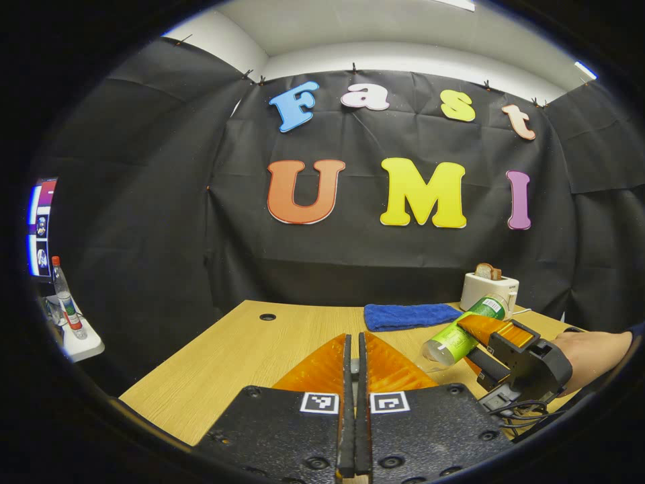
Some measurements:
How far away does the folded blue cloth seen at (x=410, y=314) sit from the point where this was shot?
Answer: 22.3in.
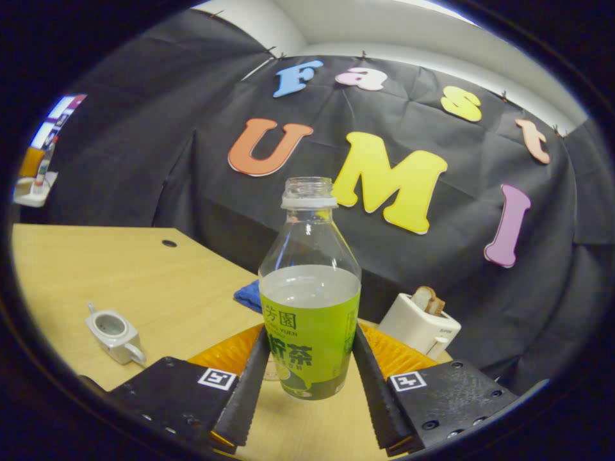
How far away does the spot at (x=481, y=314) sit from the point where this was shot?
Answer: 17.3in.
